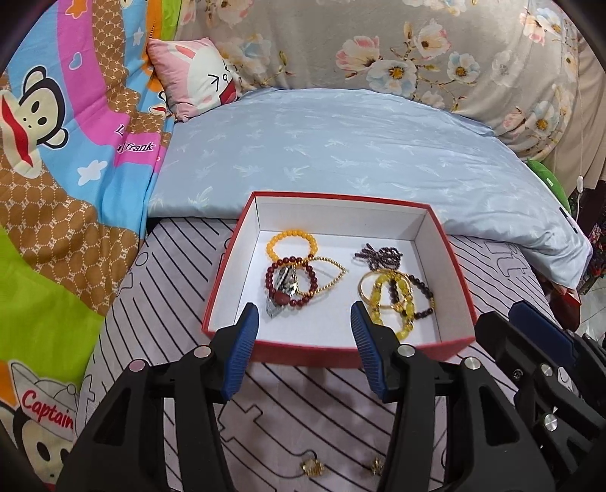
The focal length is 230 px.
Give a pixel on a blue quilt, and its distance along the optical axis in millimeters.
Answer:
[341,151], 426 millimeters

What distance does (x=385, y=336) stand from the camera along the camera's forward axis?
8.6cm

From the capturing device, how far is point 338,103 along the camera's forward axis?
725 mm

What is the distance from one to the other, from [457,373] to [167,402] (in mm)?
230

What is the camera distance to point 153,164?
1.166 ft

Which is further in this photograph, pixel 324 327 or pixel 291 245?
pixel 291 245

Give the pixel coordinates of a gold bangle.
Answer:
(390, 299)

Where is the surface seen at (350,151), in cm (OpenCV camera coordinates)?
(9.5, -18.8, 43.0)

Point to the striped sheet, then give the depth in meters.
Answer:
[316,419], 0.158 meters

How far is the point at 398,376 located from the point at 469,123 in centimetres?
119.3

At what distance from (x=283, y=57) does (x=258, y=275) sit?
920 millimetres

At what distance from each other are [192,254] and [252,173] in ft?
0.52

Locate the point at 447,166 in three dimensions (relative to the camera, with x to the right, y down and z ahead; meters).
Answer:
(0.325, -0.178, 0.431)

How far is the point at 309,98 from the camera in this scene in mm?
747

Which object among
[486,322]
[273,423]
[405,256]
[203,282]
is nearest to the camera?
[486,322]

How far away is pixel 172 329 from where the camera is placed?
209mm

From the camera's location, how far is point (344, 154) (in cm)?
41.8

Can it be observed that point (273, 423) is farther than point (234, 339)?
Yes

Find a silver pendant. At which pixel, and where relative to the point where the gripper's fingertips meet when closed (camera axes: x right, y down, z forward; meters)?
[282, 290], offset (-0.021, 0.011, 0.108)

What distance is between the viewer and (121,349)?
18.1 centimetres

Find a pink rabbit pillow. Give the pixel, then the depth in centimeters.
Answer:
(197, 81), 57.3 centimeters

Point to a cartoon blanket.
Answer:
(57, 151)

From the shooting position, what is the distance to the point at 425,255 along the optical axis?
0.890 feet
